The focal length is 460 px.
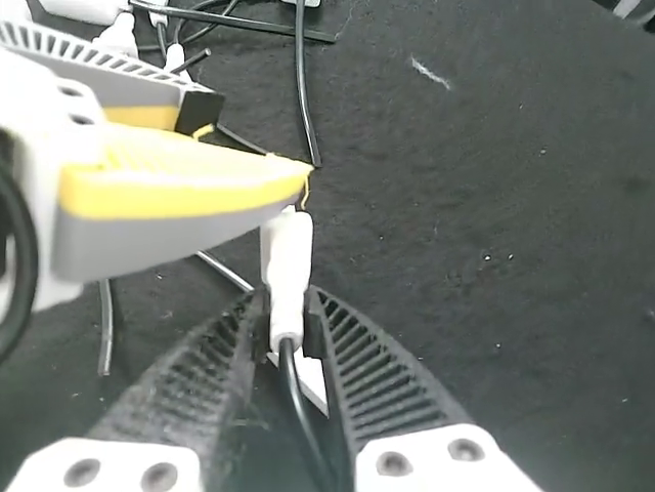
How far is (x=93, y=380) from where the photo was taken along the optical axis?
0.608 ft

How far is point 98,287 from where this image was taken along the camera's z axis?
0.20 meters

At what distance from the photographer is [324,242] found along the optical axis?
0.23 metres

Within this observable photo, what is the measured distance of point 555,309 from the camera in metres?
0.22

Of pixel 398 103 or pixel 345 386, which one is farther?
pixel 398 103

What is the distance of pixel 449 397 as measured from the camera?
0.09 metres

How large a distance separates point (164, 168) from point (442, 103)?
9.25 inches

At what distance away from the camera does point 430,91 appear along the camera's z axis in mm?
290

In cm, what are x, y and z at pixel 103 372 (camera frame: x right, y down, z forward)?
(-8.7, 5.3, 18.6)

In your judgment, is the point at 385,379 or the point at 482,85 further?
the point at 482,85

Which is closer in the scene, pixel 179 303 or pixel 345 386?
pixel 345 386

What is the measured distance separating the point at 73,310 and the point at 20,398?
0.04 meters

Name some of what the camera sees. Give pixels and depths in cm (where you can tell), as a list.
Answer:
- white plug (287, 247): 12.7 cm
- black cord (298, 410)

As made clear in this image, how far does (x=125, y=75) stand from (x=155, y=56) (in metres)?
0.18

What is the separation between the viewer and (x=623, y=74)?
1.046 ft

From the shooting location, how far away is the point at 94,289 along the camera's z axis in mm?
205

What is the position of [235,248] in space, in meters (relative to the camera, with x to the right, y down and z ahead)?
(-0.041, 0.004, 0.221)

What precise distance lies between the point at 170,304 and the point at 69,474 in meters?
0.14
